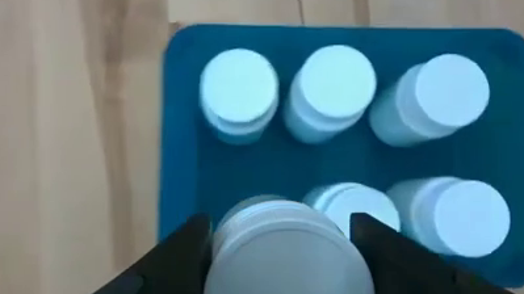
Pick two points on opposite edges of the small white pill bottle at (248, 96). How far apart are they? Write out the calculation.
Real span ~ 3.6 cm
Opposite edges: (200, 96), (277, 96)
Span in pixels = 277 - 200 = 77 px
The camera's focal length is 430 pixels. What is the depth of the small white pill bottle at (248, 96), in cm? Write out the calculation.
Depth = focal length * real span / span in pixels = 430 * 3.6 / 77 = 20.1 cm
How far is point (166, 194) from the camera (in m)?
0.205
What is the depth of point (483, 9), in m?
0.279
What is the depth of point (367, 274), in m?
0.085
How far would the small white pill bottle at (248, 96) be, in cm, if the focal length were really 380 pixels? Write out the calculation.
Depth = focal length * real span / span in pixels = 380 * 3.6 / 77 = 17.8 cm
